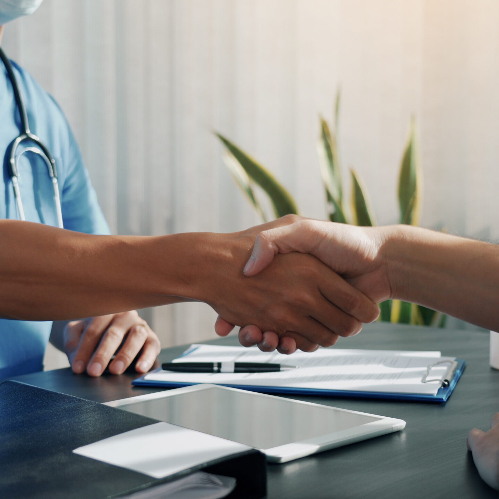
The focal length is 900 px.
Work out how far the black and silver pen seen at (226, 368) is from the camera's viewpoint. About 89.3 cm from the camera.
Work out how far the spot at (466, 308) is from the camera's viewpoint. About 91.5 cm from the camera.
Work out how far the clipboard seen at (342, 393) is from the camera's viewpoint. About 81.0 cm from the camera.
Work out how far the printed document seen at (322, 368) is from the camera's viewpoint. About 90.7 cm from the camera.
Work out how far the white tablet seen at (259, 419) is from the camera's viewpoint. About 73.5 cm from the camera.
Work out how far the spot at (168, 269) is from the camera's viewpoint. About 93.3 cm from the camera.
